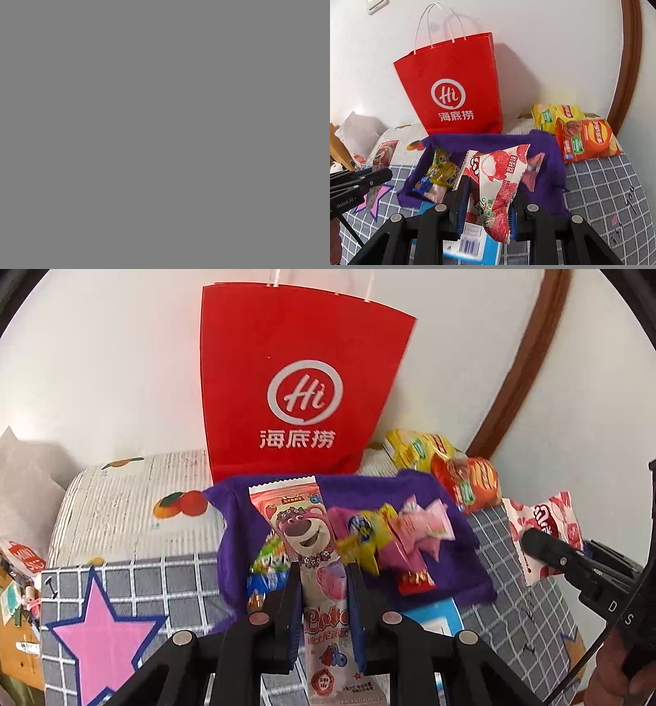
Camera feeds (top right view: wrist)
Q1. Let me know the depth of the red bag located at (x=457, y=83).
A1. The camera is separated from the red bag located at (x=457, y=83) by 0.31 meters.

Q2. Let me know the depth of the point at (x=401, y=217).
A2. The camera is separated from the point at (x=401, y=217) by 0.06 meters.

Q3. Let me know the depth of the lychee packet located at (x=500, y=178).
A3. The camera is separated from the lychee packet located at (x=500, y=178) by 0.10 meters.

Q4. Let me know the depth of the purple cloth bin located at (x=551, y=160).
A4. The camera is separated from the purple cloth bin located at (x=551, y=160) by 0.31 meters.

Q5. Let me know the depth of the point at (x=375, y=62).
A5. The camera is separated from the point at (x=375, y=62) by 0.36 meters.

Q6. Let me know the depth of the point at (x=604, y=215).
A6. The camera is separated from the point at (x=604, y=215) by 0.21 meters.

